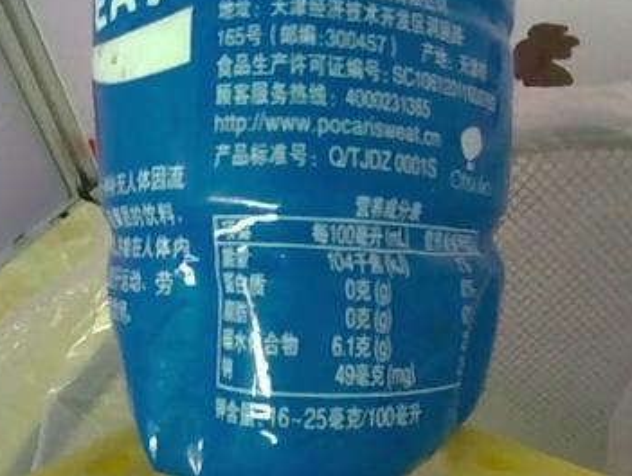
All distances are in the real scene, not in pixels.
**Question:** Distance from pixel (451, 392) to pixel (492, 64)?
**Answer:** approx. 3.6 cm

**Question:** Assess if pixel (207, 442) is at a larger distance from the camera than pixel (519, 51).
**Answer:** no

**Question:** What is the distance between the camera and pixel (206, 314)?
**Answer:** approx. 6.8 cm

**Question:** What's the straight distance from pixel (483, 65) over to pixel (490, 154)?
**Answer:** approx. 1.0 cm

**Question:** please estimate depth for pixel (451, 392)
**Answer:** approx. 7.5 cm

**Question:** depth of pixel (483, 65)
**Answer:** approx. 7.7 cm

